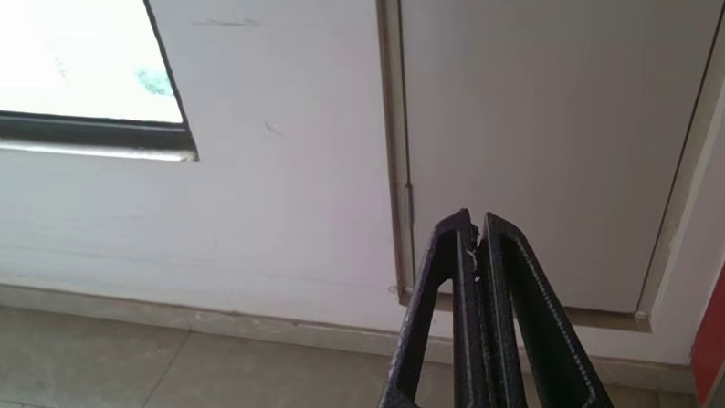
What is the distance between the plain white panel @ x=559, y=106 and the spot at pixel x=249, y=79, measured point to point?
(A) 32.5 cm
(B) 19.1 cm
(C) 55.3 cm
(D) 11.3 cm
(C) 55.3 cm
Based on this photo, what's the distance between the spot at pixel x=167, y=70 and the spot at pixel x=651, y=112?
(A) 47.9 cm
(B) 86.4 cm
(B) 86.4 cm
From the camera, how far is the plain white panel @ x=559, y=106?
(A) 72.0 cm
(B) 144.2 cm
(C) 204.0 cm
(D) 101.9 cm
(D) 101.9 cm
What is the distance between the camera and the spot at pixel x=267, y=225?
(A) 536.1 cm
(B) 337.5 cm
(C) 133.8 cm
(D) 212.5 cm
(C) 133.8 cm
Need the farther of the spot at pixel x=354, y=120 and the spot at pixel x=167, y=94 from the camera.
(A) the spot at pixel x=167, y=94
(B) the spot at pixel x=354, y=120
(A) the spot at pixel x=167, y=94
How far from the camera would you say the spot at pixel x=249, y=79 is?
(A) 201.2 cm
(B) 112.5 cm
(B) 112.5 cm
